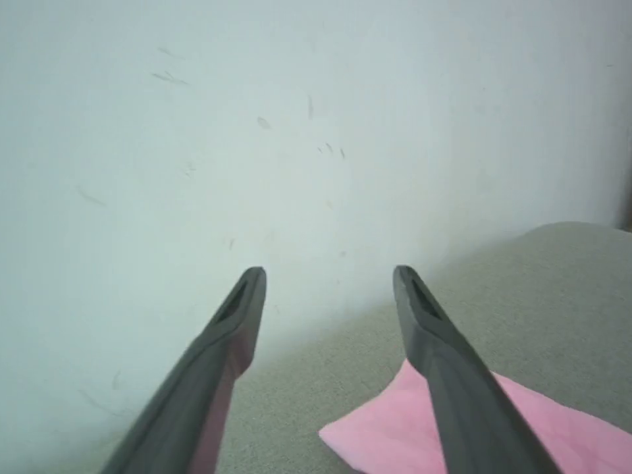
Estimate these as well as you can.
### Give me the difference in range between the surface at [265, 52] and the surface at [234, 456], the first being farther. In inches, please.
2.1 inches

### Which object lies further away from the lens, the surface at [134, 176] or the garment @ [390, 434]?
the surface at [134, 176]

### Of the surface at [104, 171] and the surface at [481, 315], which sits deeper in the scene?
the surface at [481, 315]

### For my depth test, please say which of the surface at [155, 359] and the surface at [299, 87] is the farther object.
the surface at [155, 359]

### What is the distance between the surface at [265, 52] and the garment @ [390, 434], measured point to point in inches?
15.1 inches

